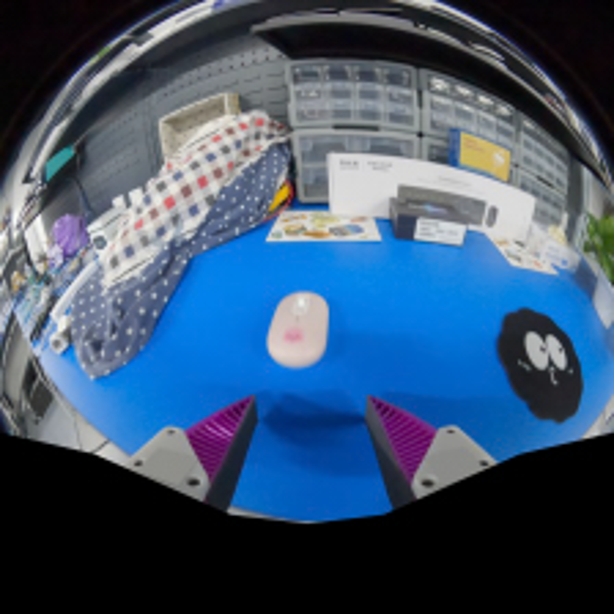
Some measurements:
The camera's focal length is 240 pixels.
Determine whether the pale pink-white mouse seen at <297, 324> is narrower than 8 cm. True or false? True
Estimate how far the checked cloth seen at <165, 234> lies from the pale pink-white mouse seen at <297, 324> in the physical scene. ~12.3 in
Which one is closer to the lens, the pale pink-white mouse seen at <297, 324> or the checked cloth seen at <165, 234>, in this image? The pale pink-white mouse
